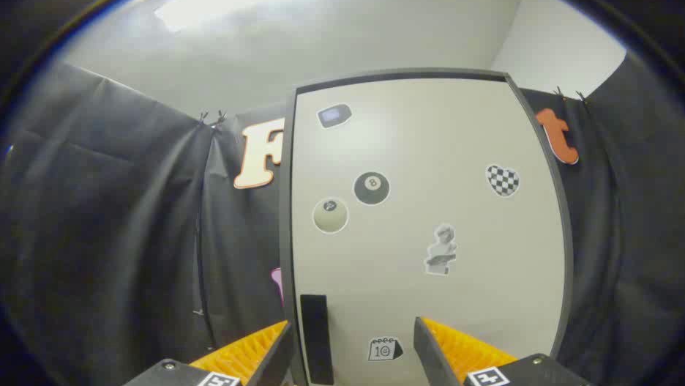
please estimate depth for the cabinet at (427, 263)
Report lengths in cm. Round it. around 19 cm
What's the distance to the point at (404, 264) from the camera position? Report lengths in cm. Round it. around 20 cm
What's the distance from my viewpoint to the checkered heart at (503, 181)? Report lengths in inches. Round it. around 8 in
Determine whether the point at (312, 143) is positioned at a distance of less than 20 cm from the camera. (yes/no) no
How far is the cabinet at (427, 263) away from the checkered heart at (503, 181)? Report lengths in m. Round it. around 0.12 m
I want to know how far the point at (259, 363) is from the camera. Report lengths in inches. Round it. around 3 in
